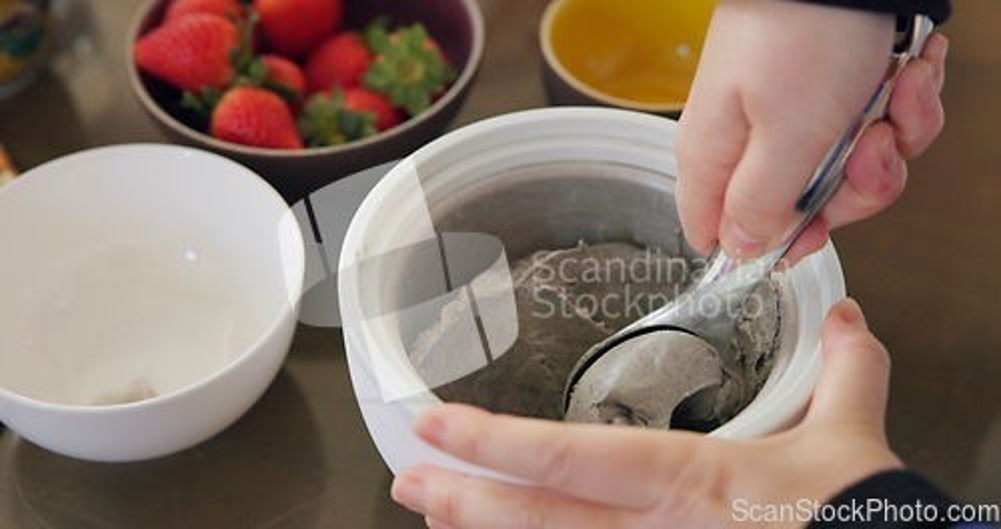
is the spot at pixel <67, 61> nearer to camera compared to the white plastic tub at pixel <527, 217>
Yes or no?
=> no
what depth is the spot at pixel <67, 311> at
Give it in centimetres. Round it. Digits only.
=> 74
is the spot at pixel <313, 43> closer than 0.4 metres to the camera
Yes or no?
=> no
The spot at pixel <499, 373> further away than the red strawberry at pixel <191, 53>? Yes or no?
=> no
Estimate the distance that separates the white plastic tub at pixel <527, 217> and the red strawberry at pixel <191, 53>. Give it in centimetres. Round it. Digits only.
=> 19
